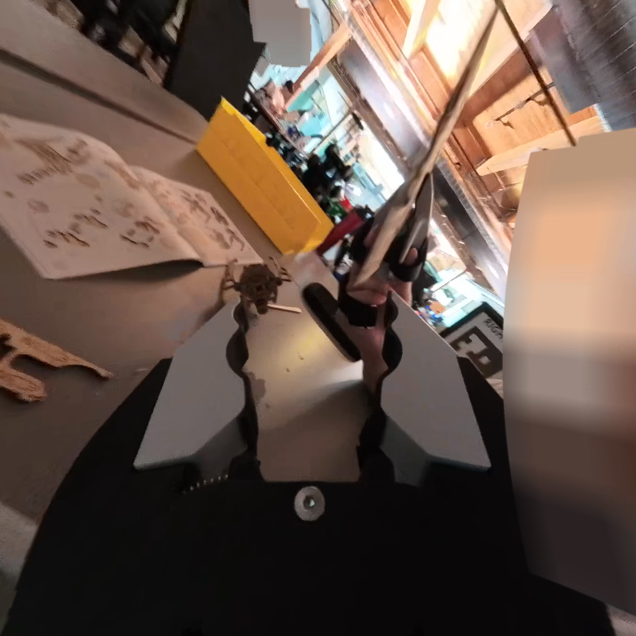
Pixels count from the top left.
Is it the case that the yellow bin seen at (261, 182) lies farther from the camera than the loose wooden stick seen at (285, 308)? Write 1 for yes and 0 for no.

1

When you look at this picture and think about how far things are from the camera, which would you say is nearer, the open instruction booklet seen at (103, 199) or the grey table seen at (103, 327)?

the grey table

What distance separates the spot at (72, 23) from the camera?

1935 mm

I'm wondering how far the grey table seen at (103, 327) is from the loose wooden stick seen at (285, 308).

248 mm

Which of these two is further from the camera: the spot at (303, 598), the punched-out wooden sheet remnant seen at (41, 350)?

the punched-out wooden sheet remnant seen at (41, 350)

